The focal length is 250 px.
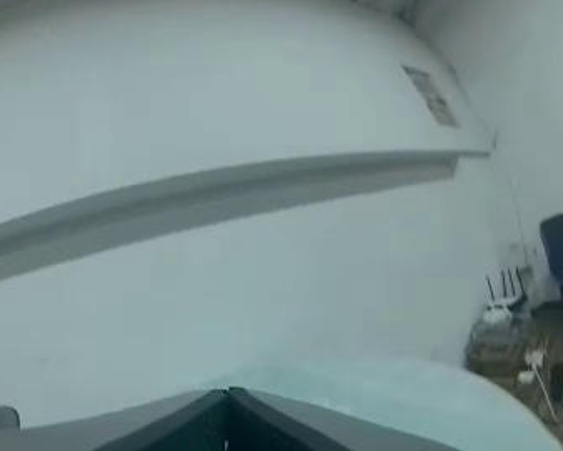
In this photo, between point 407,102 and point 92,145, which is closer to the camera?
point 92,145

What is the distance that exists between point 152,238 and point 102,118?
0.54 m

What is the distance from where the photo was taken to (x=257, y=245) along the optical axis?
1075mm

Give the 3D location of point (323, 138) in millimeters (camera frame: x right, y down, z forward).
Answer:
(206, -412, 1217)

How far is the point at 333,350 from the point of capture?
3.387 ft

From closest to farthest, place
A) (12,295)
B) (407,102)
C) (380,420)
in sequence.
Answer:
(380,420) < (12,295) < (407,102)

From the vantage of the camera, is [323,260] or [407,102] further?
[407,102]

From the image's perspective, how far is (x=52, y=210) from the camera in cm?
69.6

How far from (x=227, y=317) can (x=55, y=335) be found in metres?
0.69

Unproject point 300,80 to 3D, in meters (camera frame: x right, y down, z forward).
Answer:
(0.119, -0.768, 1.304)

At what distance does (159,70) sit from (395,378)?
56.03 inches

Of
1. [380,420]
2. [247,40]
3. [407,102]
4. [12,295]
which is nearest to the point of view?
[380,420]

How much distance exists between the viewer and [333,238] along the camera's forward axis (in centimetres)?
123.1

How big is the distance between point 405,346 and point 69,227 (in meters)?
1.69

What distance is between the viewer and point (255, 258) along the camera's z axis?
1050 mm

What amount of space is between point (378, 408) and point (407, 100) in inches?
73.76

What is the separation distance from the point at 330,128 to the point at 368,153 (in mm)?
245

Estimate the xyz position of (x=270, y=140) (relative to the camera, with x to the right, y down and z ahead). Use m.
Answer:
(-0.040, -0.368, 1.095)

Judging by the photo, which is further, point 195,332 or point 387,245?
point 387,245

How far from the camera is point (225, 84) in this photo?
1.11 meters

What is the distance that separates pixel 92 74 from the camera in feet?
2.90

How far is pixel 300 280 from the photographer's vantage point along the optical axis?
1.09m

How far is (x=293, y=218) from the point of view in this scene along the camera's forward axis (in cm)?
118.9
